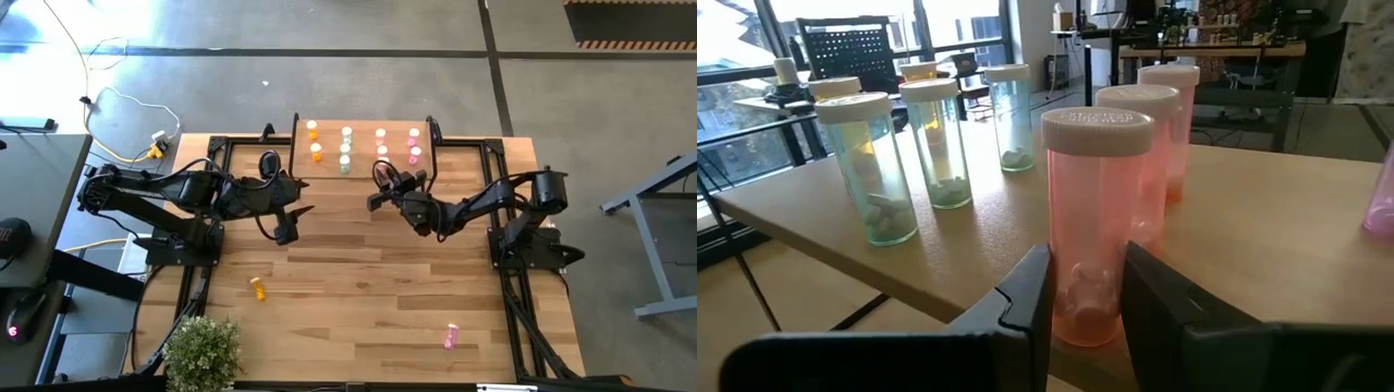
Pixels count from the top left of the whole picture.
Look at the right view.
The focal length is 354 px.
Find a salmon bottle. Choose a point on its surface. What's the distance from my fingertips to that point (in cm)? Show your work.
Where the fingertips would meet: pixel (1087, 256), depth ~ 10.9 cm
Salmon bottle: pixel (1097, 223), depth ~ 8.4 cm
Forward = object depth - fingertip depth = 8.4 - 10.9 = -2.5 cm
Right of the fingertips ~ 0.0 cm
Down from the fingertips ~ -1.2 cm
Distance = sqrt(forward**2 + right**2 + down**2) = sqrt((-2.5)**2 + 0.0**2 + (-1.2)**2) = 2.8 cm
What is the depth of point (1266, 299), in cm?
11.2
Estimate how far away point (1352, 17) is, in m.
3.72
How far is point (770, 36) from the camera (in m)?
2.75
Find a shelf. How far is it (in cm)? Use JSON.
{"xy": [1264, 236], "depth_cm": 14.3}
